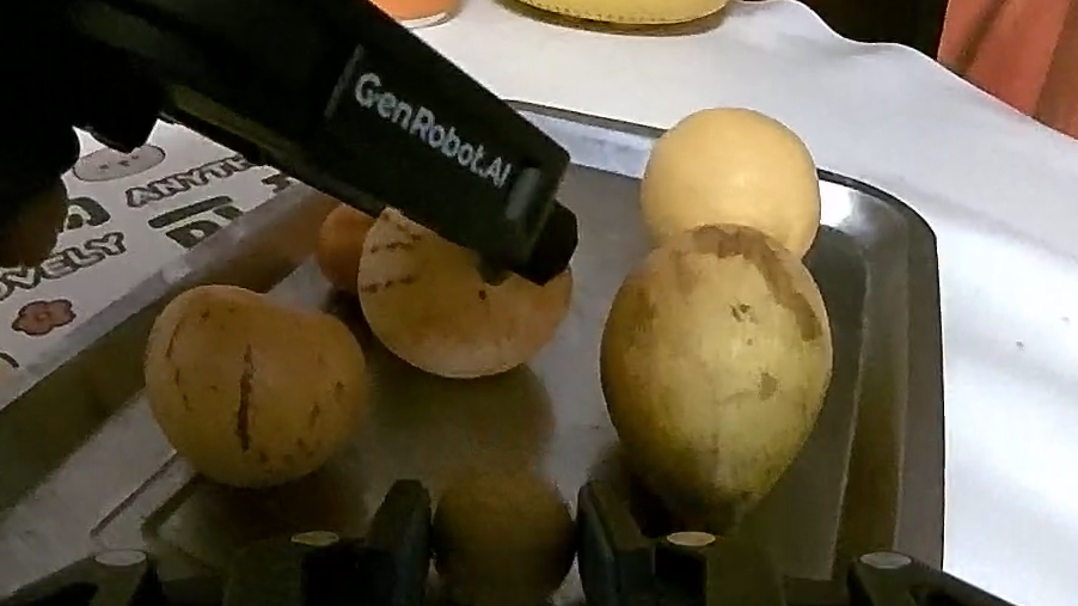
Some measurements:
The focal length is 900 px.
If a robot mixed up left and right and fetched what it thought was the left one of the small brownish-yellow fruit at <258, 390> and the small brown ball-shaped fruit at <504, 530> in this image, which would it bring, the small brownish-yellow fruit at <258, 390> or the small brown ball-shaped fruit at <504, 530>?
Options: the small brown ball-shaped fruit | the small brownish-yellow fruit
the small brown ball-shaped fruit
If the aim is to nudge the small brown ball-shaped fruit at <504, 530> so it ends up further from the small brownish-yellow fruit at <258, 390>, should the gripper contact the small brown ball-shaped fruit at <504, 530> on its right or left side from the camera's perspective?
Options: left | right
left
